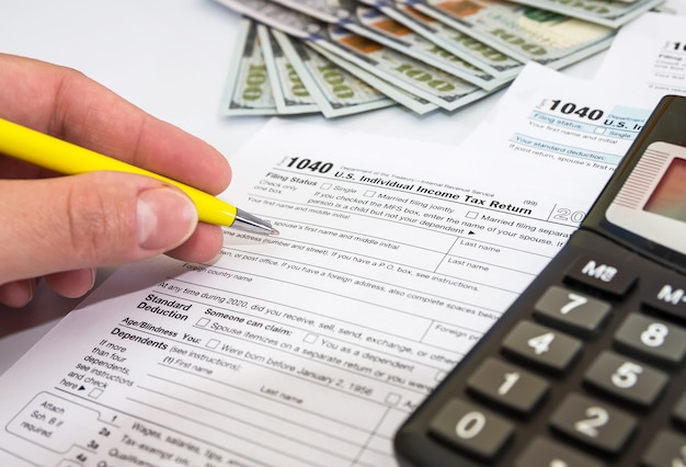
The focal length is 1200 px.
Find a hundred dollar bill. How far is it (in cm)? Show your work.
Position in the image: (377, 82)
Edges: (307, 44), (432, 111)
Apparent span = √((432 − 307)² + (111 − 44)²) = 142 px
Actual span ≈ 8.0 cm
Distance from the camera = focal length × actual span / apparent span = 1200 × 8.0 / 142 = 67.6 cm
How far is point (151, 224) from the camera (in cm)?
50.2
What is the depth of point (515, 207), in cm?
56.6
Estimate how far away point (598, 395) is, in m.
0.439
